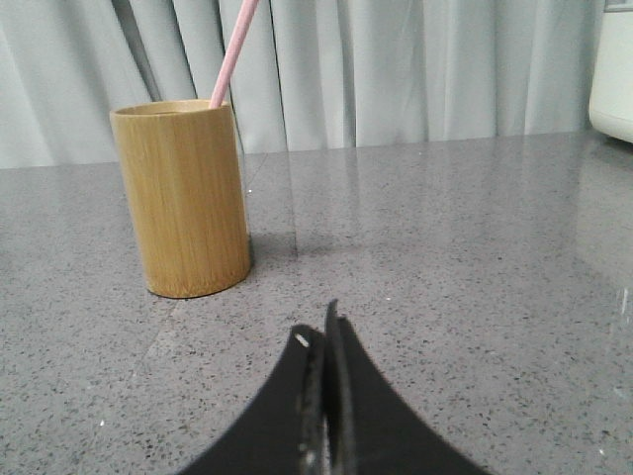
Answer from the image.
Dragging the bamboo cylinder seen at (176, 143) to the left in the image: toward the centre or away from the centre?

away from the centre

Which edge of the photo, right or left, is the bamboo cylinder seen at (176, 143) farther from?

right

